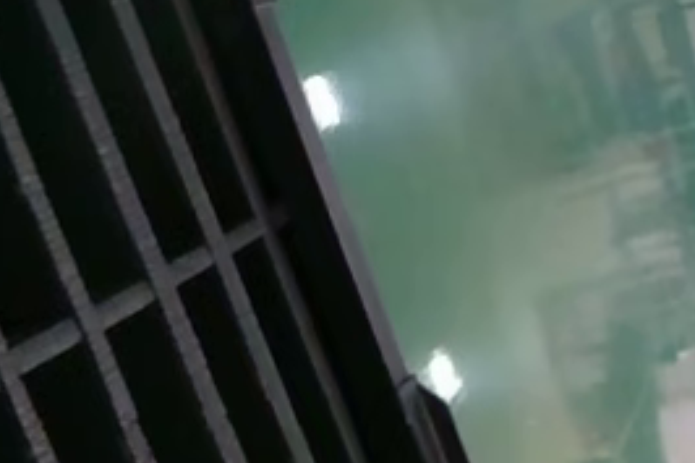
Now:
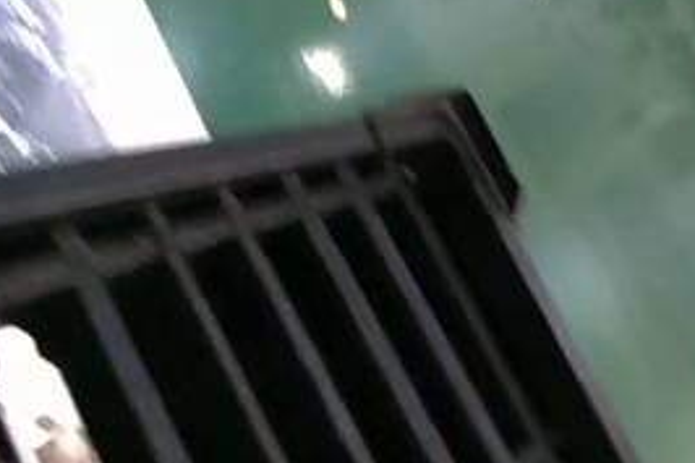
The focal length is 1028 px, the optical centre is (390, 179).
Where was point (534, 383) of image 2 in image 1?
[264, 158]
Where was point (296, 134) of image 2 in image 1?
out of view
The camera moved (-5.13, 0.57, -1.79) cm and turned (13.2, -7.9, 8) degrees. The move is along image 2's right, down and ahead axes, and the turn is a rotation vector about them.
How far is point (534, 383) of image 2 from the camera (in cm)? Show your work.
In image 1: (264, 158)
Lens distortion: small
With the camera's turn undone = (264, 158) rotated by (-13.2, 7.9, -8) degrees = (420, 405)
Disparity in x = 420 - 534 = -114 px
Pixels from centre = 420 - 390 = 30 px
Depth = (focal length * move right - pixels from centre * move ahead) / disparity = (1028 * (-5.13) - 30 * (-1.79)) / (-114) = (-5273.64 - (-53.7)) / (-114) = -5219.94 / (-114) = 45.8 cm
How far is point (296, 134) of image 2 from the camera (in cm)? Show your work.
In image 1: out of view, so can't triangulate
Depth by eye ~ 39.1 cm
